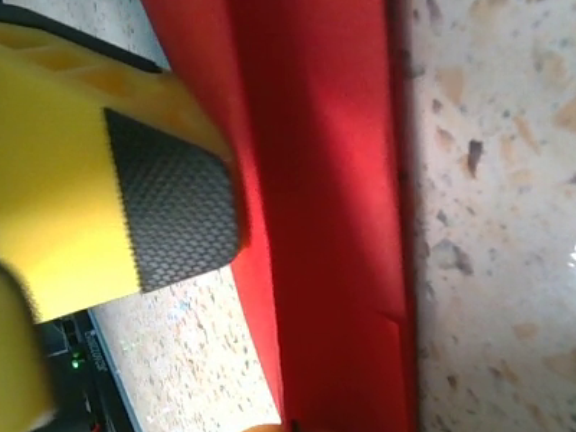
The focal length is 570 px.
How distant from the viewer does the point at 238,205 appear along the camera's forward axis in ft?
0.255

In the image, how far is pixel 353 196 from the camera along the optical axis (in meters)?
0.068

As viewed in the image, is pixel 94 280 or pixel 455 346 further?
pixel 94 280

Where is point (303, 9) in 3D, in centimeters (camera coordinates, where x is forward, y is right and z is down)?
(6.7, 0.2, -2.4)

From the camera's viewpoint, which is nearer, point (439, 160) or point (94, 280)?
point (439, 160)

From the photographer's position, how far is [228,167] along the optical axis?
7.6 centimetres

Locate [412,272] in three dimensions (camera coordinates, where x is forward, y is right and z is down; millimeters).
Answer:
(69, 15, 7)

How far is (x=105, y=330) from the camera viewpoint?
34.9cm

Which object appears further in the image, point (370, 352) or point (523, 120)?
point (370, 352)

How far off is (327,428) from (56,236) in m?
0.052

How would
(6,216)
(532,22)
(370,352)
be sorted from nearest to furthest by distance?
(532,22) → (370,352) → (6,216)

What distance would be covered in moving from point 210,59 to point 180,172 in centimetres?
1.7

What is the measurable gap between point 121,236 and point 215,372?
8.2 cm

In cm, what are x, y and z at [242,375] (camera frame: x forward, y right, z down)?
(13.4, -1.1, 3.8)

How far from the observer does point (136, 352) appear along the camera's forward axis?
0.873 ft

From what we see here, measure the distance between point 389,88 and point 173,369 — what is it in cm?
16.5

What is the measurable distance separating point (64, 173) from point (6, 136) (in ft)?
0.040

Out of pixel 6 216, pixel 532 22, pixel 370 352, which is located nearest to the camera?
pixel 532 22

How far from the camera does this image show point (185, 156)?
3.01 inches

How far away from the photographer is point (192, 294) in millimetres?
158

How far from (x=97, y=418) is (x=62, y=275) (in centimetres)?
32.6

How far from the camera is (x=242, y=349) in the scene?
130 mm

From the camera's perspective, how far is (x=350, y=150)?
2.62 inches
